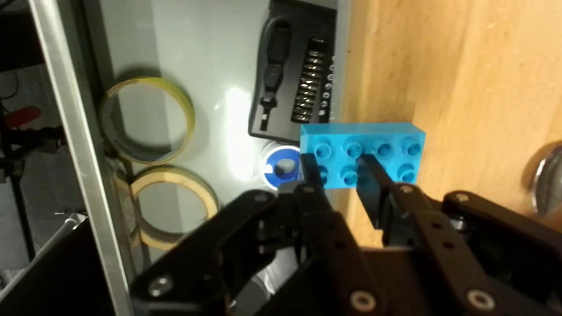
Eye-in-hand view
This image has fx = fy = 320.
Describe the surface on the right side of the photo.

It is a light brown, wood-grained surface.

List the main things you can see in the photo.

In view are a black gripper, a blue toy brick, rolls of tape, a black case holding a screwdriver and bits, a grey drawer or tray, and part of a shiny round object.

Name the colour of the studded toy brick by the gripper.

The toy brick is bright light blue.

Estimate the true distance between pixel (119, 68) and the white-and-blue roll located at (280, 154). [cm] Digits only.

17.6

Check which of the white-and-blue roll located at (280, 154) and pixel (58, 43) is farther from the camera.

white-and-blue roll located at (280, 154)

